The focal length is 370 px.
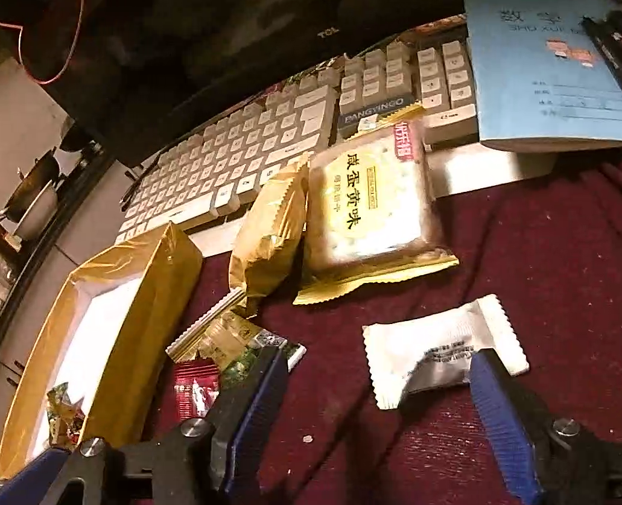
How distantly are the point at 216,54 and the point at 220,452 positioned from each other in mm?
348

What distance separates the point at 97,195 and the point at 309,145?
1.072 metres

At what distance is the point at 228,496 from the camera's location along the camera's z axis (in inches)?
2.54

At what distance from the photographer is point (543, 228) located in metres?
0.138

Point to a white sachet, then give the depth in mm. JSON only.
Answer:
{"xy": [444, 350], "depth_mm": 122}

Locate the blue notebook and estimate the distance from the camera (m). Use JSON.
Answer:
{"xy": [541, 67], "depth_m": 0.156}

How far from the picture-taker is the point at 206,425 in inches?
3.09

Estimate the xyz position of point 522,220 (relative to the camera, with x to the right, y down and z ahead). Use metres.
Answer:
(0.095, -0.015, 0.148)

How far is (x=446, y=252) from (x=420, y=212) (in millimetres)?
22

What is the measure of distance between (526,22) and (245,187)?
0.755ft

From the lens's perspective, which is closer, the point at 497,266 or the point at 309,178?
the point at 497,266

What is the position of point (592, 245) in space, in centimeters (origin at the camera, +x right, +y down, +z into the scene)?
(11.3, -0.3, 11.8)

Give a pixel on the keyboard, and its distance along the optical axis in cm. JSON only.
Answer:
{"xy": [269, 145], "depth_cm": 27.9}

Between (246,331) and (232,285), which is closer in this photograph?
(246,331)

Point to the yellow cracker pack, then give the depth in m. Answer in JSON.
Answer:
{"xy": [366, 200], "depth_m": 0.178}

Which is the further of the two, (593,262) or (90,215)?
(90,215)

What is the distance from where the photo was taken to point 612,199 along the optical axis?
0.395ft

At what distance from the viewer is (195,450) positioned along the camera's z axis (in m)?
0.071

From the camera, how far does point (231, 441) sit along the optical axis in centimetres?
7.5

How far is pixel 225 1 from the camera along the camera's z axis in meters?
0.269

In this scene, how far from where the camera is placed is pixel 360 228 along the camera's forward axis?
0.173 m
